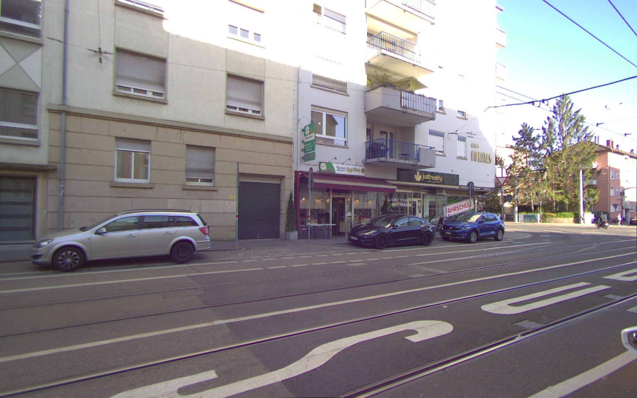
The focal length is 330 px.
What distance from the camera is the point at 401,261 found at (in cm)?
915

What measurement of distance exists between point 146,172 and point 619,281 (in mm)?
14741

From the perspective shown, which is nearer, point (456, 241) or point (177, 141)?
point (177, 141)

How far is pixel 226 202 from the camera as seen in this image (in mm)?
14291

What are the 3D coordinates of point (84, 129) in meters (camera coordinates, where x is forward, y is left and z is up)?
(11.62, 8.40, 2.45)

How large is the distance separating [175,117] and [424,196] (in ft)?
57.0

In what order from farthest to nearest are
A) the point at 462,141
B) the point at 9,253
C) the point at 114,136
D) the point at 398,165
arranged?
the point at 462,141 > the point at 398,165 > the point at 114,136 > the point at 9,253

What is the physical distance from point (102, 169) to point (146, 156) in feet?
5.21

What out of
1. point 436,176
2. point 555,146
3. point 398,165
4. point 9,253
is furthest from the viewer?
point 555,146

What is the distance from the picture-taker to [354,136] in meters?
18.1

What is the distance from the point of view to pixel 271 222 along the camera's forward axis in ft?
52.0

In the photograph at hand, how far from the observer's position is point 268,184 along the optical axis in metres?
15.8

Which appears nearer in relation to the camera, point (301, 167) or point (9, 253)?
point (9, 253)

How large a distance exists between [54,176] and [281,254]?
26.9 ft

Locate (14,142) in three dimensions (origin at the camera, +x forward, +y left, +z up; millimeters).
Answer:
(10671, 9999, 1863)

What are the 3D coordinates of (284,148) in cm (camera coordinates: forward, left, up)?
(1580, 178, 246)

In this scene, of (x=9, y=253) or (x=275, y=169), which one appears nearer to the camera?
(x=9, y=253)

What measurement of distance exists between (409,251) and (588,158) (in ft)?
176

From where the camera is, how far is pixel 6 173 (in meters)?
10.9

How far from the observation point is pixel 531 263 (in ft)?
29.6

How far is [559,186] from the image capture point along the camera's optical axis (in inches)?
2172

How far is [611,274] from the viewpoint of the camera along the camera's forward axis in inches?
299

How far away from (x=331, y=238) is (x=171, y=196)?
283 inches
